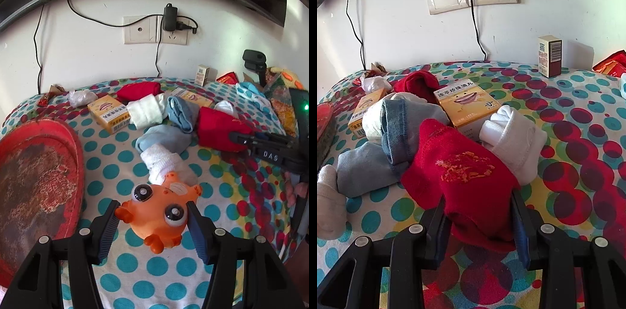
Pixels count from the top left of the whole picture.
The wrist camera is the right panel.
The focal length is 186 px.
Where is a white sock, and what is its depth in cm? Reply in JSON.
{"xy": [512, 144], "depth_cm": 12.9}
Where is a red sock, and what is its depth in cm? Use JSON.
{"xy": [461, 171], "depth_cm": 10.1}
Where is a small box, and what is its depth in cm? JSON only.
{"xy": [550, 56], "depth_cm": 23.5}
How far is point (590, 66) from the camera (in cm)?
26.7
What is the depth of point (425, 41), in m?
0.340
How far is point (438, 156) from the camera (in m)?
0.115
